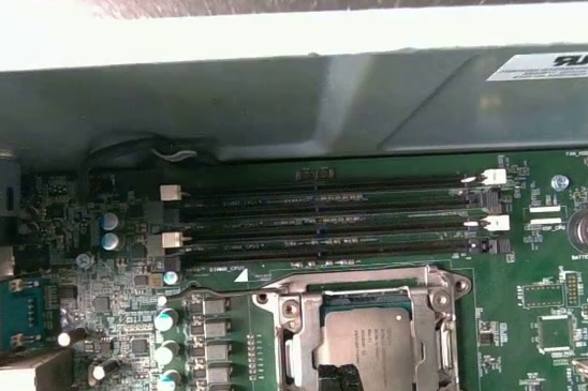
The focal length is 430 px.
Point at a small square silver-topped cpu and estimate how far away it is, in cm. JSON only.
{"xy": [370, 340], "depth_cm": 19.1}
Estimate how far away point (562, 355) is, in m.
0.202
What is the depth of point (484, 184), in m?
0.191
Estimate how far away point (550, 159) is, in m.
0.206
